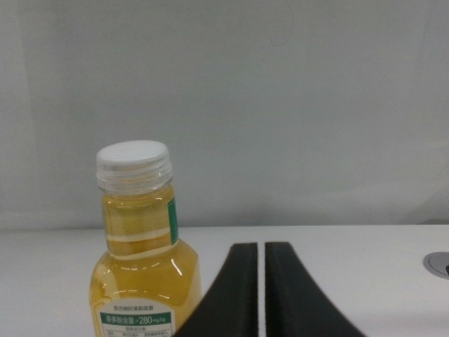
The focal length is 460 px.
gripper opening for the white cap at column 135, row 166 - 3.8 centimetres
